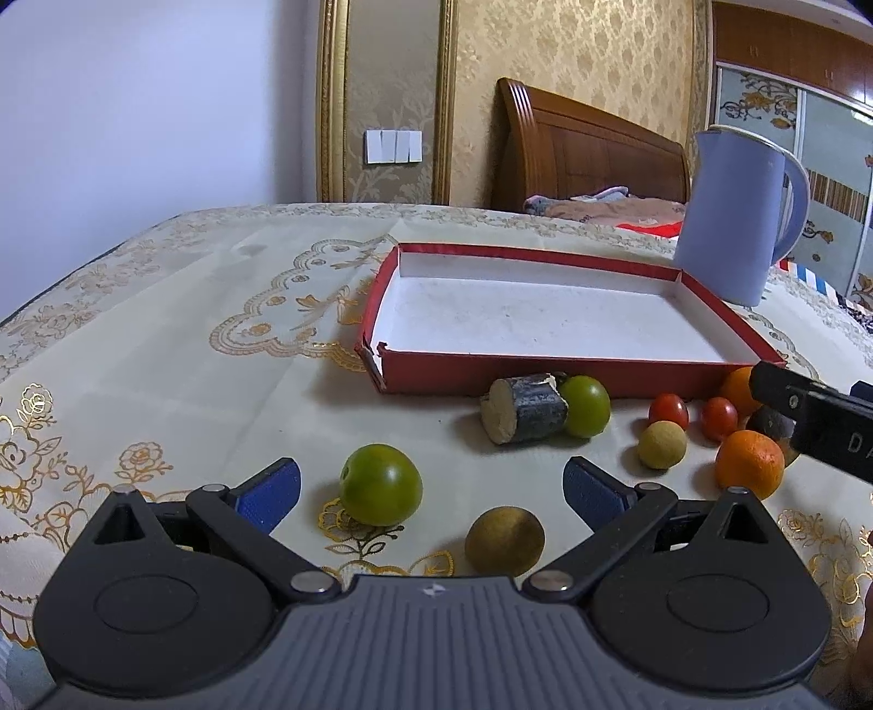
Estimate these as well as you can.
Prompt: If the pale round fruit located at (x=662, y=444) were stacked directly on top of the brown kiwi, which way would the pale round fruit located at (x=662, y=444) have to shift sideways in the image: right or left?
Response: Left

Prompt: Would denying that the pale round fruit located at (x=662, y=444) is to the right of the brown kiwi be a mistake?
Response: Yes

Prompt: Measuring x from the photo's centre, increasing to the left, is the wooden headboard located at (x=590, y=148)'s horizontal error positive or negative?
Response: Negative

